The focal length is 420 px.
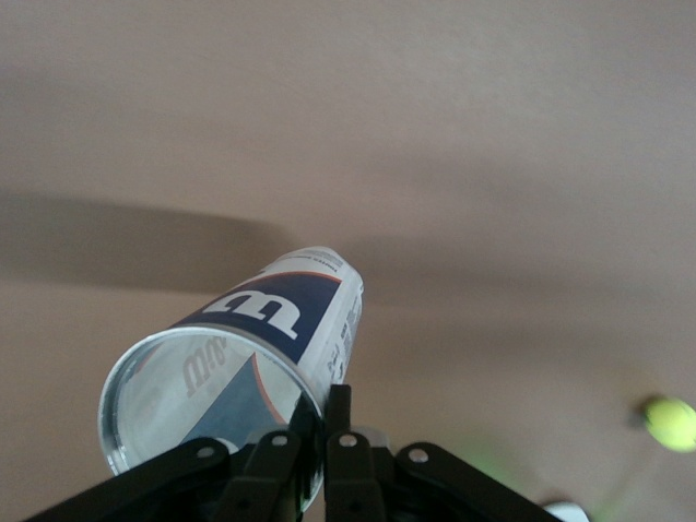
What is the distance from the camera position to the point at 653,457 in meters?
0.70

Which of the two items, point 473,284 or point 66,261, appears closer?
point 66,261

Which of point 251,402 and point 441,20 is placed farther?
point 441,20

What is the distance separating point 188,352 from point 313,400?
74 millimetres

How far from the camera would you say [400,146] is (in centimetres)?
39.4

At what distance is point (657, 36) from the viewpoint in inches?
16.04

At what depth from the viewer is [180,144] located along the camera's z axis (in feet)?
1.15

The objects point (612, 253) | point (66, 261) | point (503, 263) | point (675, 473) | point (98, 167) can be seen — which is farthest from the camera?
point (675, 473)

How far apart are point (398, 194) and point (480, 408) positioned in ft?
1.06

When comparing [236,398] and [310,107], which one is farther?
[310,107]

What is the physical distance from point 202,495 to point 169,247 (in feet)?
1.02

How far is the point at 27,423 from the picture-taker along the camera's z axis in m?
0.42

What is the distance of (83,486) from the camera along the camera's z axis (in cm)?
46.3

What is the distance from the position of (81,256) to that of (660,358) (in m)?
0.74

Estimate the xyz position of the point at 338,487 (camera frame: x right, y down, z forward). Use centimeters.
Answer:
(-0.2, 5.1, 9.4)

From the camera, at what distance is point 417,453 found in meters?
0.11

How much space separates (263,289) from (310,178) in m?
0.23

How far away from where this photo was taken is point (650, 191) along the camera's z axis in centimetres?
47.9

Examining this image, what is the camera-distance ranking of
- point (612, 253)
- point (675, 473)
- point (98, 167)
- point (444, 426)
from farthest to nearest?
point (675, 473) > point (444, 426) > point (612, 253) > point (98, 167)

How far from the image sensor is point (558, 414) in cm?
59.8

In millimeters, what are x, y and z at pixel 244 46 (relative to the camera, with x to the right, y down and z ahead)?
(-82, -169, 334)

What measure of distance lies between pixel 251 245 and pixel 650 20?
1.423ft

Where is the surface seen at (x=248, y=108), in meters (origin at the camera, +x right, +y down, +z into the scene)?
(-0.083, -0.126, 0.352)
